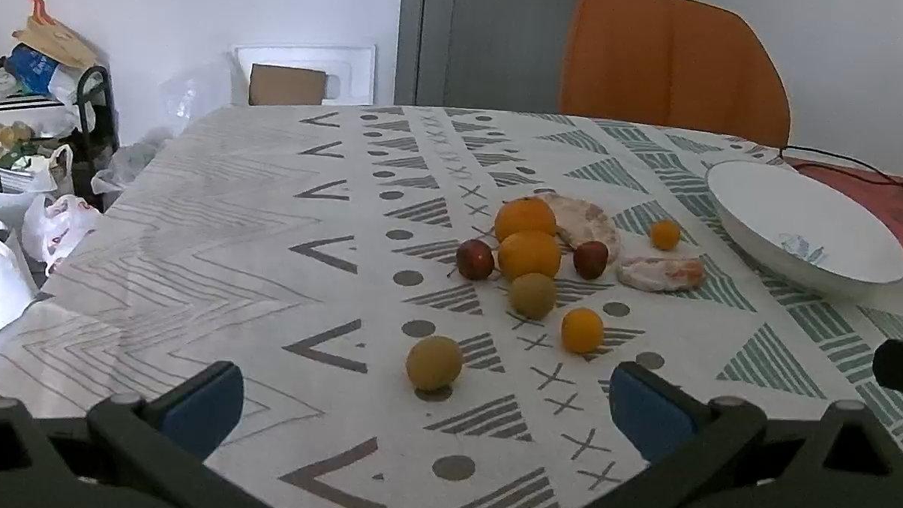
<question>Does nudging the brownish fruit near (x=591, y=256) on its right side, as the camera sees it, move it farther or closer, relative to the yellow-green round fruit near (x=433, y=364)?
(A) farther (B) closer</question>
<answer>(B)</answer>
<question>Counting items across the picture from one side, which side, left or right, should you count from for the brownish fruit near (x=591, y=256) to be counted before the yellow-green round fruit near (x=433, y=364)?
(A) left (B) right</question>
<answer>(B)</answer>
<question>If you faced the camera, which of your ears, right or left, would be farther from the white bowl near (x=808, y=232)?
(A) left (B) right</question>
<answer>(B)</answer>
